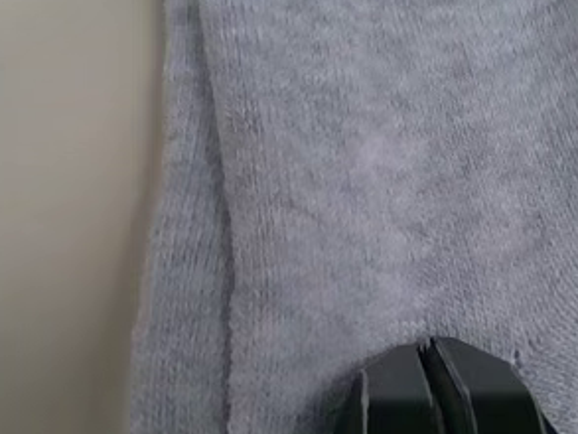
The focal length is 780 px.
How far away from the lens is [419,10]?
0.108 meters

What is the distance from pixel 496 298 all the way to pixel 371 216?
0.062 ft

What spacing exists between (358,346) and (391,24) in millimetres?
45

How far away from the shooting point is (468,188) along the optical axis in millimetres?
98

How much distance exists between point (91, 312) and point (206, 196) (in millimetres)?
22

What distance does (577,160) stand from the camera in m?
0.097

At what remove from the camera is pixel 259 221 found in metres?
0.092

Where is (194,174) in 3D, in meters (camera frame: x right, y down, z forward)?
(-0.011, -0.005, 0.097)

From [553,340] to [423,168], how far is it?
0.028 meters

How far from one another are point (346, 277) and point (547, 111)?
0.036 meters

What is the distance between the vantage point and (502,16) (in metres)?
0.107

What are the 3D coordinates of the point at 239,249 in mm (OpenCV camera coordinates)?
(-6, 4, 92)

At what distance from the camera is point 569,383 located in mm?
91

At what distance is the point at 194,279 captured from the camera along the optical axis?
0.304 ft

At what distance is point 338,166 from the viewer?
9.7 centimetres

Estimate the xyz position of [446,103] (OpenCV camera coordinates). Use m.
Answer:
(0.021, -0.015, 0.103)

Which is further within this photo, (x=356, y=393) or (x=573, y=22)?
(x=573, y=22)

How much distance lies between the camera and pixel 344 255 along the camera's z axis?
93mm

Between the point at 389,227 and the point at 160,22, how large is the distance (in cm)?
4.8
